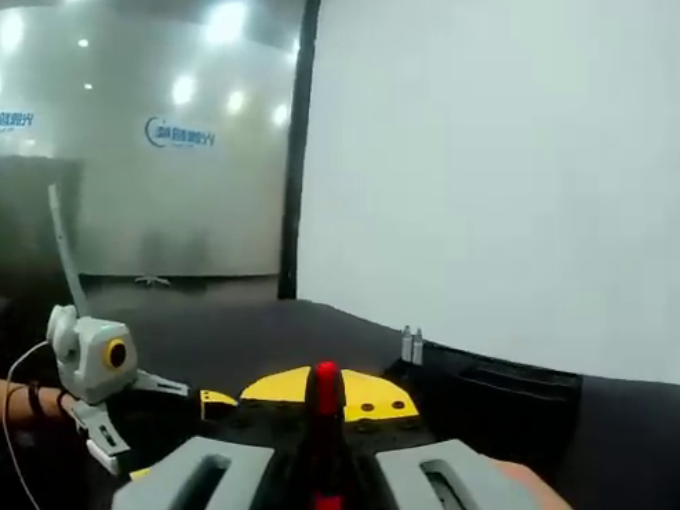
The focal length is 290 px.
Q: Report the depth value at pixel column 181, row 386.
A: 25.2 centimetres
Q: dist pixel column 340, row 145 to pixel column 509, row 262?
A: 62.2 centimetres
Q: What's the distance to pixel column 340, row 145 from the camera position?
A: 88.6 centimetres
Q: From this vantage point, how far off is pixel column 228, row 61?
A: 80.9 centimetres
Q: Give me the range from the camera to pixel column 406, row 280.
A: 71.5 centimetres
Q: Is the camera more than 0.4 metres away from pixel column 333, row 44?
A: yes
